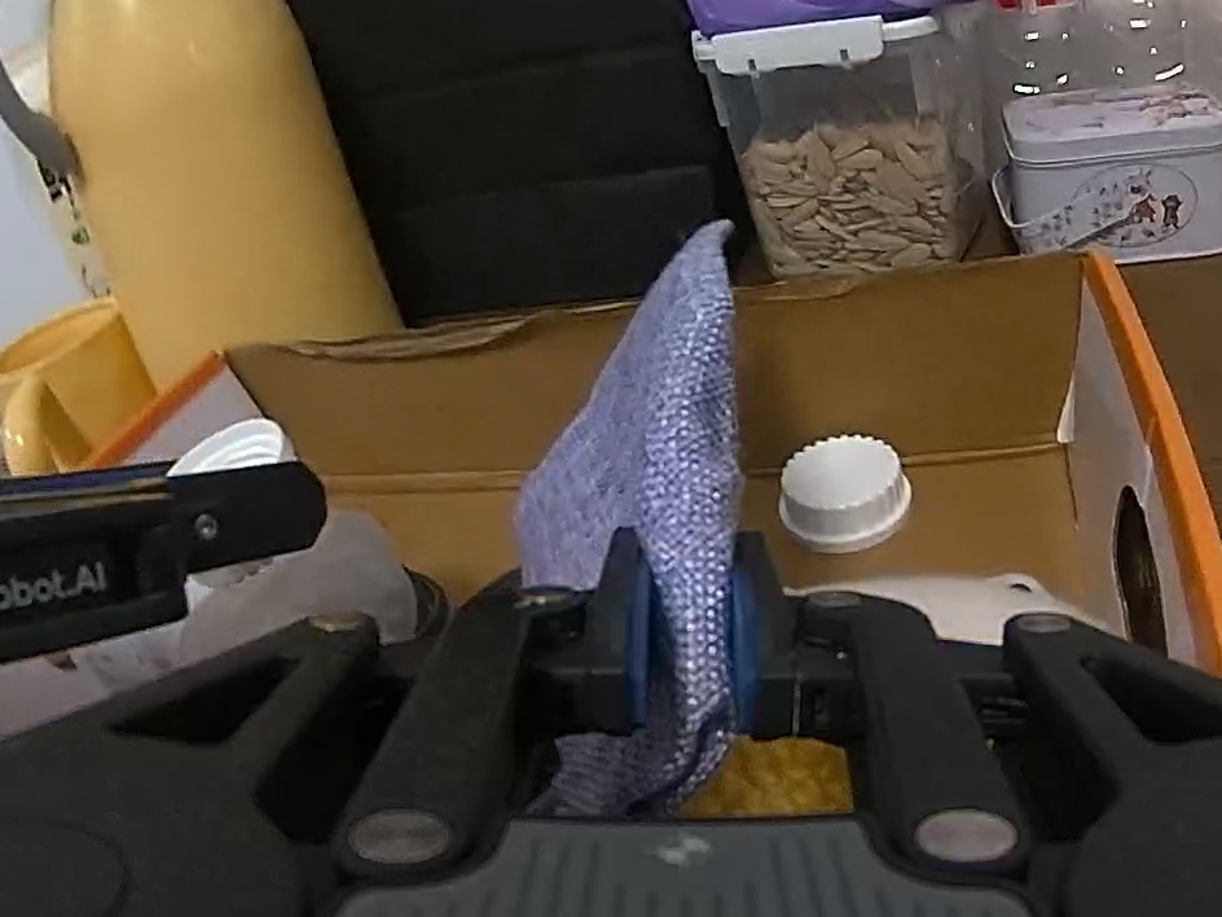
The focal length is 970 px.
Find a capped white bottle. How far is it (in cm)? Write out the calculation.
Position in the image: (847, 494)
Endpoints: (779, 494), (910, 494)
Size in the image = 910 - 779 = 131 px
True size ~ 3.9 cm
Distance = focal length * true size / size in the image = 970 * 3.9 / 131 = 28.9 cm
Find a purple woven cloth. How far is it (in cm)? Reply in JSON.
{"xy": [672, 416], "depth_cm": 13.5}
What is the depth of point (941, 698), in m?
0.08
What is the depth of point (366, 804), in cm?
5.9
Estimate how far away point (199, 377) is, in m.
0.34
